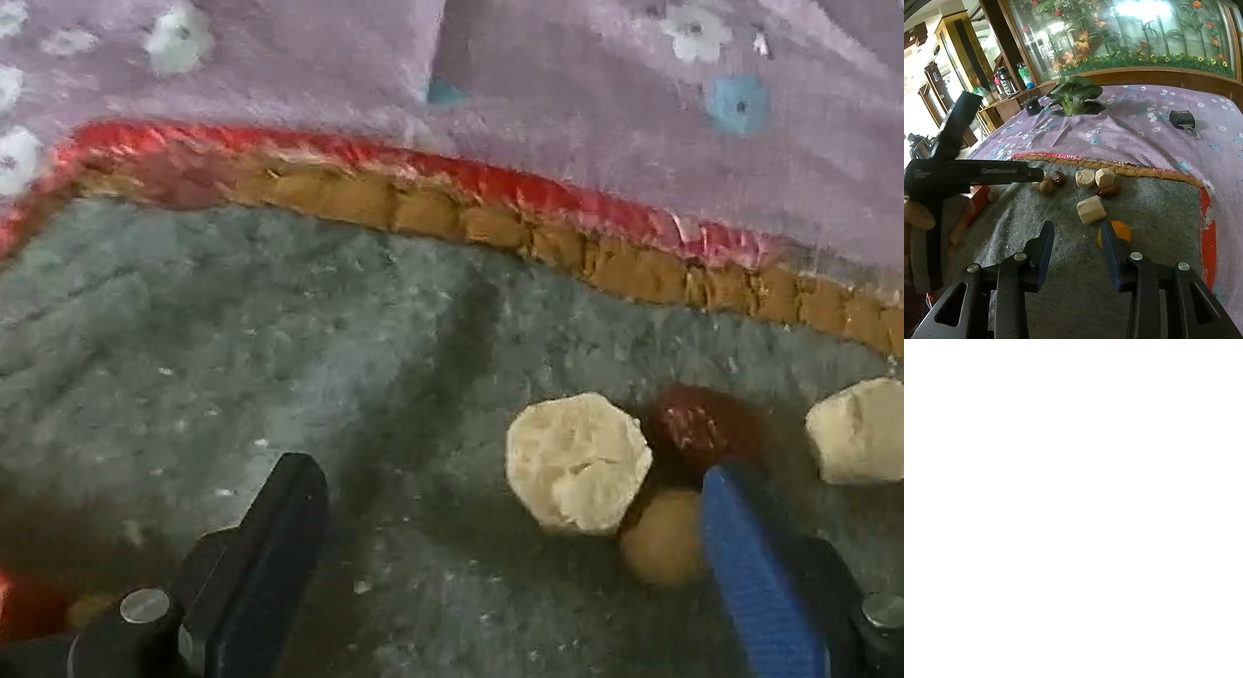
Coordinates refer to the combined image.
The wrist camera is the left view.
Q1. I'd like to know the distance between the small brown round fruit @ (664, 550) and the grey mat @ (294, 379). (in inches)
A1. 3.2

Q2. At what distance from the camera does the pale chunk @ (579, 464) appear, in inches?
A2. 5.1

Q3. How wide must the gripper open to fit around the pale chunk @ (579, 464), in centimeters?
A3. 2.8

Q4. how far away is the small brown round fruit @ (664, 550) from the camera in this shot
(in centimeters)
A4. 12.2

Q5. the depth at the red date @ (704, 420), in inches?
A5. 5.5

